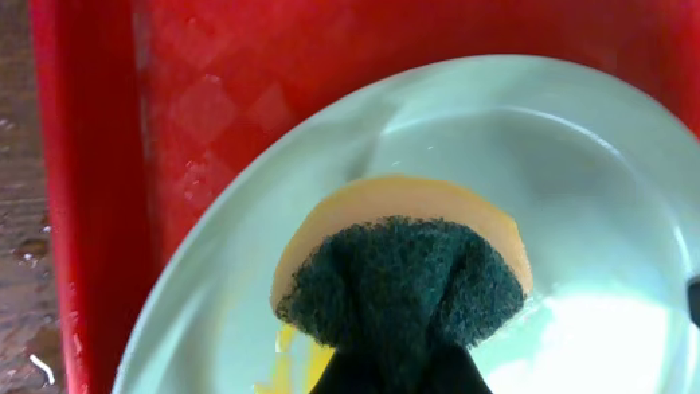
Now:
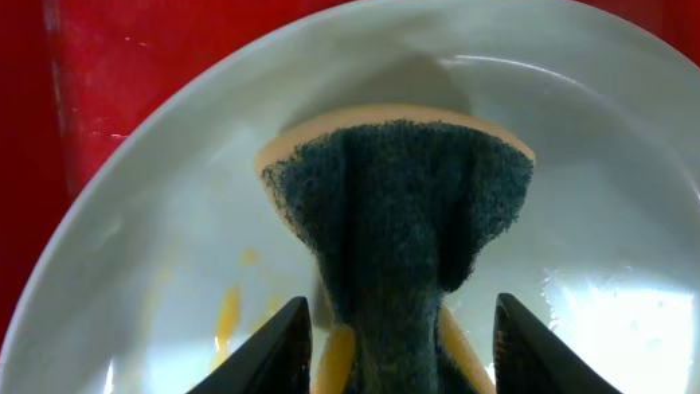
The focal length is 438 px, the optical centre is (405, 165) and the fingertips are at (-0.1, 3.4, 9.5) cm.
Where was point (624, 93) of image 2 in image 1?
[618, 137]
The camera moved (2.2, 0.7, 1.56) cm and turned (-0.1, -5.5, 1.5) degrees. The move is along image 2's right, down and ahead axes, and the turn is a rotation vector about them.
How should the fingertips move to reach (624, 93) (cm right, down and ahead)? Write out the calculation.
In image 1: (618, 137)
Lens distortion: small
Corrected for the turn = (618, 137) rotated by (0.1, 5.5, -1.5) degrees = (672, 128)
Parallax in x = 672 − 624 = 48 px
Pixels from centre = 672 − 405 = 267 px
Depth = (focal length × move right − pixels from centre × move ahead) ÷ parallax = (438 × 2.2 − 267 × 1.56) ÷ 48 = (963.6 − 416.52) ÷ 48 = 547.08 ÷ 48 = 11.4 cm
Right of the camera = (x − centre x) × depth ÷ focal length = (624 − 405) × 11.4 ÷ 438 = 5.7 cm
Down from the camera = (y − centre y) × depth ÷ focal length = (93 − 165) × 11.4 ÷ 438 = -1.9 cm
From the fingertips = (right, down, depth) − fingertips = (5.7, -1.9, 11.4) − (-0.1, 3.4, 9.5) = (5.8, -5.3, 1.9) cm
Would closing now pinch that exact spot? no
